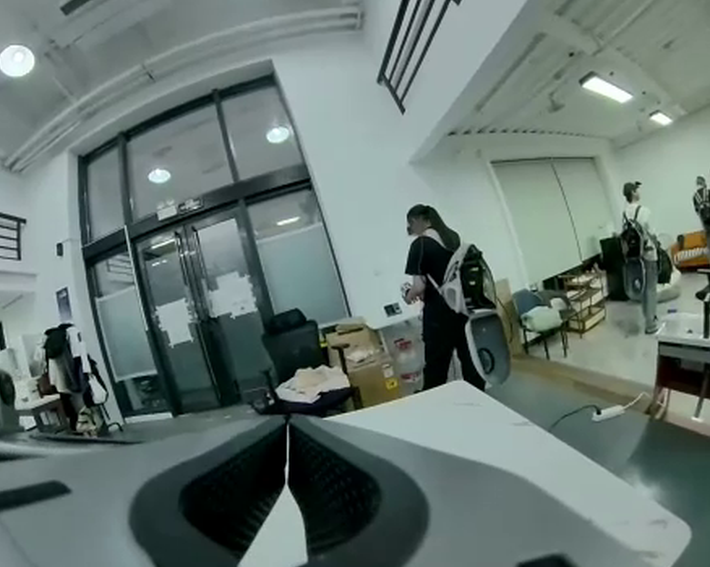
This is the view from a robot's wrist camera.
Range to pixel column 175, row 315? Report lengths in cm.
In this image, the depth of pixel column 175, row 315 is roughly 250.5 centimeters.

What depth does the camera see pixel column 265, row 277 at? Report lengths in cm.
Pixel column 265, row 277 sits 279.6 centimeters from the camera.

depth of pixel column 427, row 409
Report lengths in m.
The camera sees pixel column 427, row 409 at a depth of 0.633 meters.

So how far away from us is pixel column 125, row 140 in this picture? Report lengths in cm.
Looking through the camera, pixel column 125, row 140 is about 245.9 centimeters away.

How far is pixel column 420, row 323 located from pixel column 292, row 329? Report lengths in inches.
Measured point to point, pixel column 420, row 323 and pixel column 292, row 329 are 47.7 inches apart.

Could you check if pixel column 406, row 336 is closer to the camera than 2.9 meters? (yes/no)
Yes

